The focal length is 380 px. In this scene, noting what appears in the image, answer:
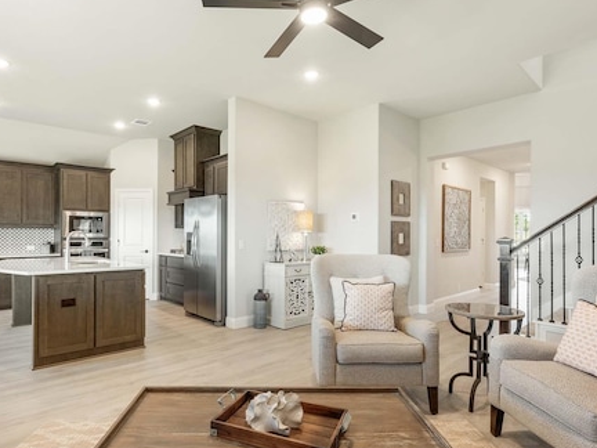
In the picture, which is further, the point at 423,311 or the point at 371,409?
the point at 423,311

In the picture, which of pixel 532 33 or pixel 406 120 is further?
pixel 406 120

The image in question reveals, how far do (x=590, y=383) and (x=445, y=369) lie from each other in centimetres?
169

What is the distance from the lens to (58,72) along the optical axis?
13.3ft

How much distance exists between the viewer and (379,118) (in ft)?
17.6

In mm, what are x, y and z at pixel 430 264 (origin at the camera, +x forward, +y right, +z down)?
(6280, 2102, 668)

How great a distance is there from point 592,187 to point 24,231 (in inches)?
332

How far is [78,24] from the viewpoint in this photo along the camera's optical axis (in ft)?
10.2

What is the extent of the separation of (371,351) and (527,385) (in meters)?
0.86

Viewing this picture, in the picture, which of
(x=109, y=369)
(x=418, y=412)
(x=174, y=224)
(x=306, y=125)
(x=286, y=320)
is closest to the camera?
(x=418, y=412)

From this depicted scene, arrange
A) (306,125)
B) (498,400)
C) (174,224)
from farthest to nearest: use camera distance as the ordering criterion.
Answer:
(174,224) > (306,125) > (498,400)

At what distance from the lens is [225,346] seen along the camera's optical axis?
4072mm

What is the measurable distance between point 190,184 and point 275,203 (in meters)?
1.77

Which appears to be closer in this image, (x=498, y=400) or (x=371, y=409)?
(x=371, y=409)

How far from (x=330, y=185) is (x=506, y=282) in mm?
2791

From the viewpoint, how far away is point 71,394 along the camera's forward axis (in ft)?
8.97

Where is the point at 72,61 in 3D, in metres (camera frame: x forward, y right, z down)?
(3.81, -2.35, -1.68)

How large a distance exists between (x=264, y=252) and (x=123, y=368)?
2450 millimetres

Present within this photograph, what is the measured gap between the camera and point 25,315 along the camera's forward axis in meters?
4.64

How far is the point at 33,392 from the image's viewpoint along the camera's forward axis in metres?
2.76

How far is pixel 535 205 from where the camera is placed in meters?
5.01

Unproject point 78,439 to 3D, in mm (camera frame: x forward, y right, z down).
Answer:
(2124, -1307, 1272)

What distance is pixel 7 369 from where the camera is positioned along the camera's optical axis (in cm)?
318
